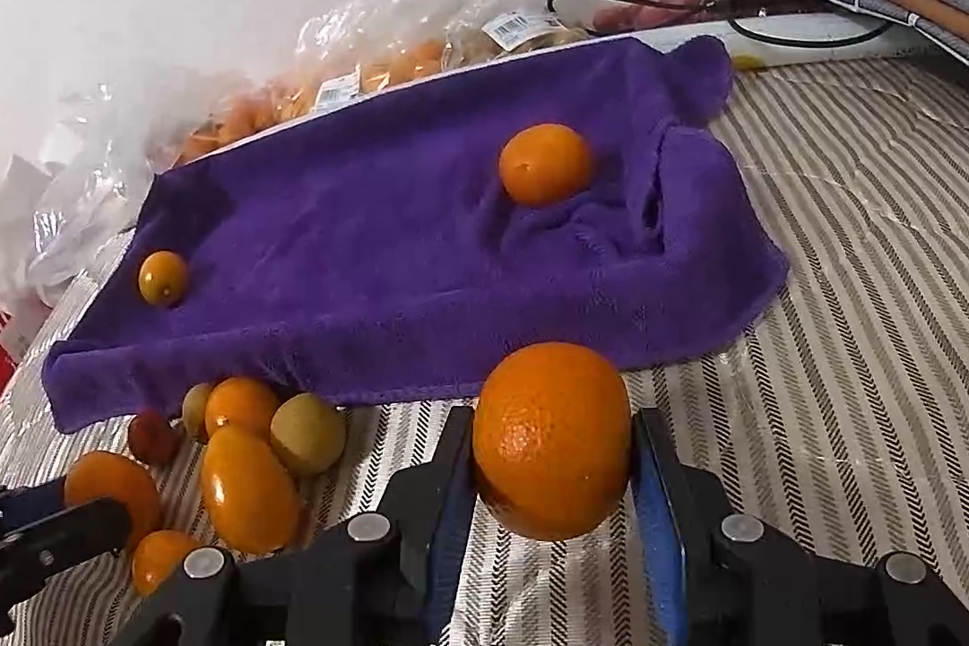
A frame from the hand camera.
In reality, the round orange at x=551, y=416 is 3.1 cm wide.
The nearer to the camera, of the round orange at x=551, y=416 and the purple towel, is the round orange.
